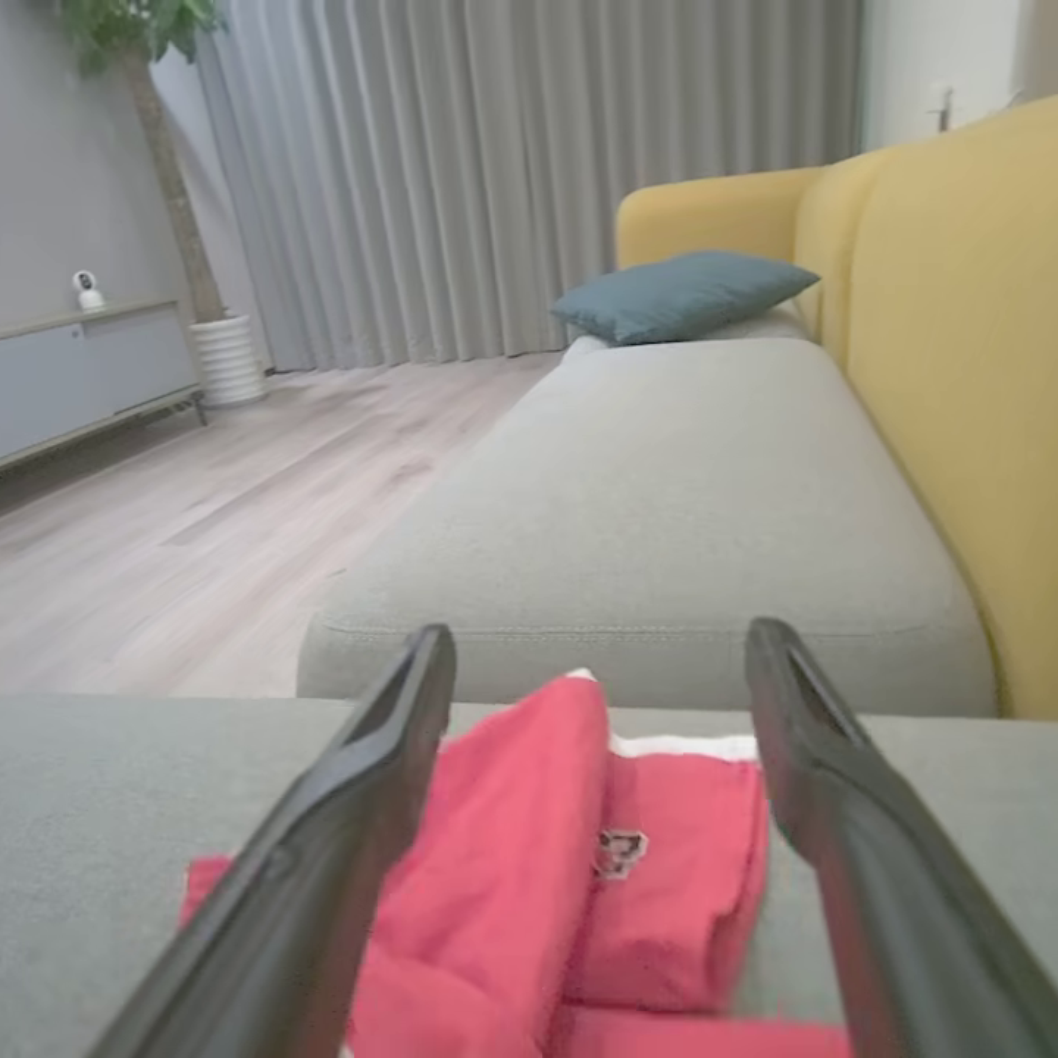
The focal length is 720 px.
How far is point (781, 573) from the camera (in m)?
0.553
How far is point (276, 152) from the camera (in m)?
3.390
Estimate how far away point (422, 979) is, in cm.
19.5
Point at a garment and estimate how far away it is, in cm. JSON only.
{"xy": [566, 908], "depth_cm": 21.8}
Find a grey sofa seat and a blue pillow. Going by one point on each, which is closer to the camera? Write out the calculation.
Grey sofa seat: at (678, 501), depth ≈ 66.0 cm
Blue pillow: at (670, 299), depth ≈ 150.8 cm
Depths: 66.0 < 150.8
Closer: grey sofa seat
